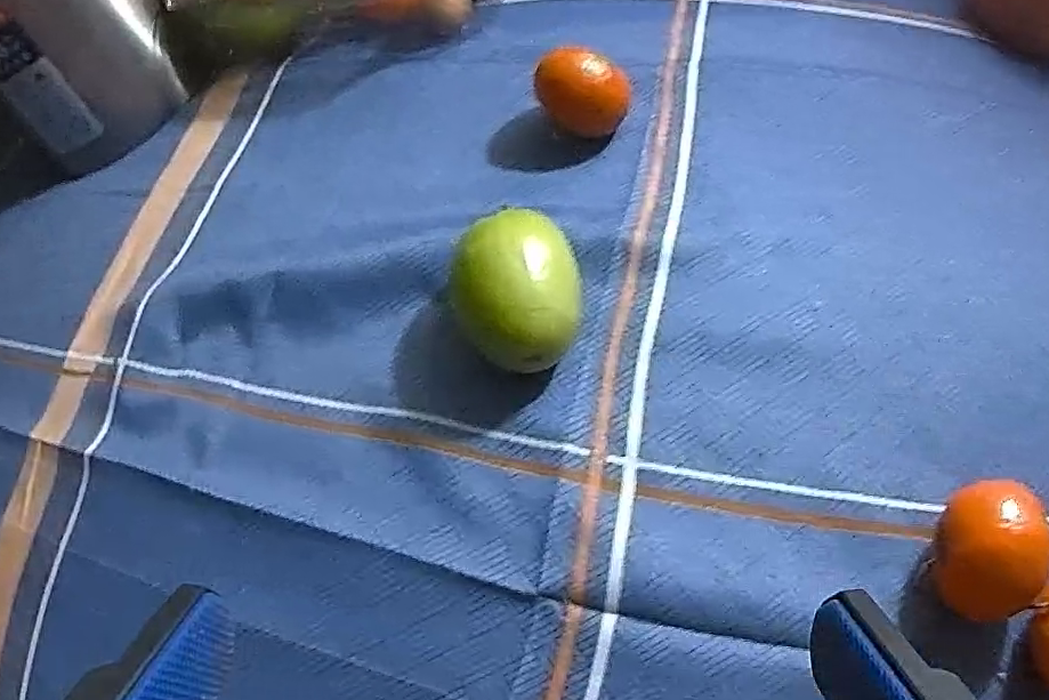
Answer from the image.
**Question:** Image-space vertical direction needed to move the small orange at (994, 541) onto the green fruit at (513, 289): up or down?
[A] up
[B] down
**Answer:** A

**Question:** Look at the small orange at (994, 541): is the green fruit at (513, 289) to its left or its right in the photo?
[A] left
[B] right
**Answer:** A

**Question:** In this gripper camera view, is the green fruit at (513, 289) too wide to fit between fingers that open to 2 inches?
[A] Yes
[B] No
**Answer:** B

